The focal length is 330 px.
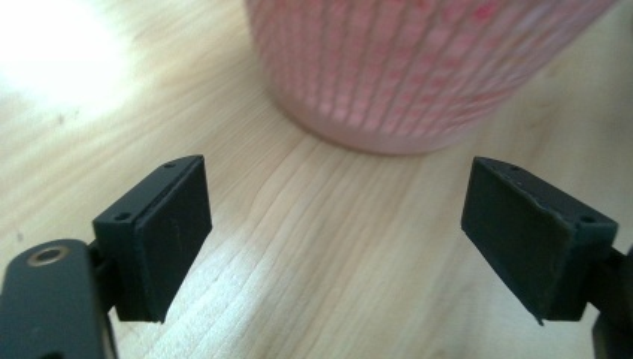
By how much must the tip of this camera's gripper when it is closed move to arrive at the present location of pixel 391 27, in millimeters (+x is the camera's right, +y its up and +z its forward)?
(20, 63, 17)

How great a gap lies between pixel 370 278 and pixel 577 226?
0.12 m

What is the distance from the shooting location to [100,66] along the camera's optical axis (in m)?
0.23

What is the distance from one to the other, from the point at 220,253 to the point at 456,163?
16.2cm

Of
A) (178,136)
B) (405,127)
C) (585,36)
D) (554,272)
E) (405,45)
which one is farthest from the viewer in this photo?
(585,36)

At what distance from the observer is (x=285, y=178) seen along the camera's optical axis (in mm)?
202

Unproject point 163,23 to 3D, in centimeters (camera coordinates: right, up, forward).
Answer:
(-12.6, 12.8, 26.4)

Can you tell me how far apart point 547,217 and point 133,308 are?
3.73 inches

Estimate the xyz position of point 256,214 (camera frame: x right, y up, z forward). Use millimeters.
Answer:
(-35, -20, 188)

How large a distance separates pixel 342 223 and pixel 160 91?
157mm

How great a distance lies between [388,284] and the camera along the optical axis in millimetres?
174

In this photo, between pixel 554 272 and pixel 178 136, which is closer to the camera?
pixel 554 272

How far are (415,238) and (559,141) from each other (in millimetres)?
144

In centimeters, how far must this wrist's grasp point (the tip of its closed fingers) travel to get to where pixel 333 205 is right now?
8.6

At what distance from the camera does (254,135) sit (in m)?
0.22

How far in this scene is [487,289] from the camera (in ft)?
0.58

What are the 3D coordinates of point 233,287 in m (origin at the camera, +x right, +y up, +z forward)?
(-0.043, -0.056, 0.167)

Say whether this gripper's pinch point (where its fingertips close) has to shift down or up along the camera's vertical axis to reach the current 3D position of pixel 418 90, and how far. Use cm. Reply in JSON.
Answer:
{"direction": "up", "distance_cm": 4.5}

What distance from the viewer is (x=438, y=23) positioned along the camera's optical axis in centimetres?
12.3

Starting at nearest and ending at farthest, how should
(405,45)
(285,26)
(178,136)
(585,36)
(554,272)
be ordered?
1. (554,272)
2. (405,45)
3. (285,26)
4. (178,136)
5. (585,36)

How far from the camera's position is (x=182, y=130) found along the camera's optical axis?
0.698ft

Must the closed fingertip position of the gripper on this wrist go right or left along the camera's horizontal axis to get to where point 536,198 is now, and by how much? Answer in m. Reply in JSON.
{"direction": "right", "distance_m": 0.043}

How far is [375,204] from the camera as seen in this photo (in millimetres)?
199

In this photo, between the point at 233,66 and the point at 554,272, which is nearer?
the point at 554,272

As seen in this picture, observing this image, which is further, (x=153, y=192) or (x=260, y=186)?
(x=260, y=186)

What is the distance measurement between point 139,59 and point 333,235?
0.641 feet

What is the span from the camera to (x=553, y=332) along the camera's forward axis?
6.66 inches
